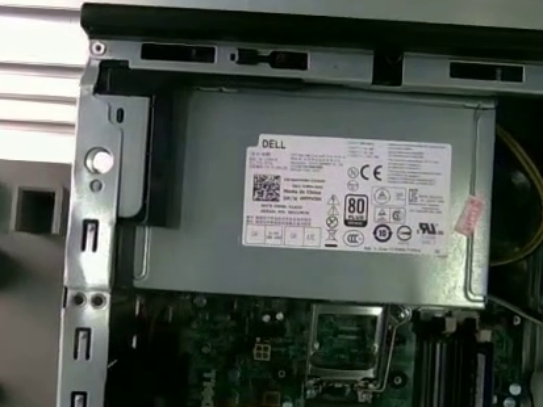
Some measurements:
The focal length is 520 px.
As far as I can tell, the motherboard at (x=251, y=349) is 0.328 m from the camera.
The spot at (x=4, y=252) is at a depth of 0.336 m.
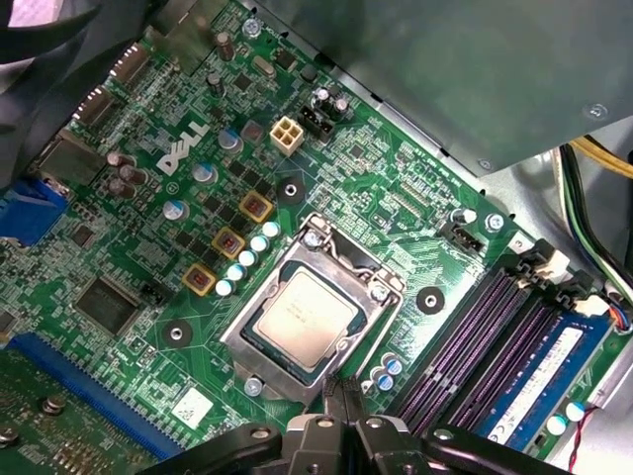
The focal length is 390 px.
As far as I can tell, the board at (x=397, y=212) is 0.167 m from the camera.
The socket at (x=308, y=319) is at a depth of 0.157 m.
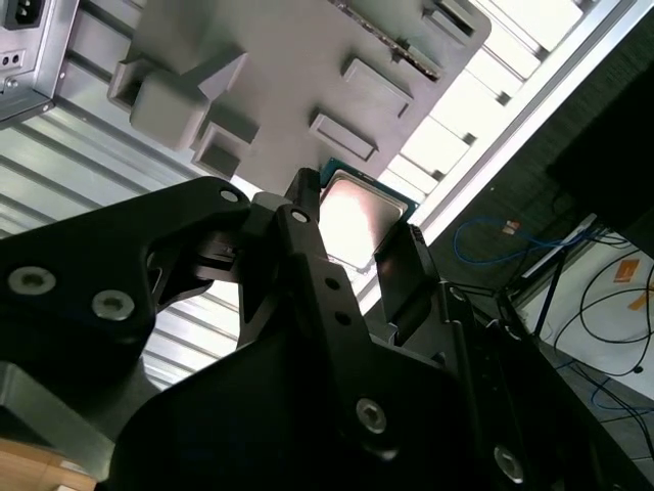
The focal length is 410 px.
As far as I can tell, the cpu at (x=358, y=219) is 0.149 m from the camera.
The grey parts fixture at (x=287, y=72) is at a depth of 0.307 m.
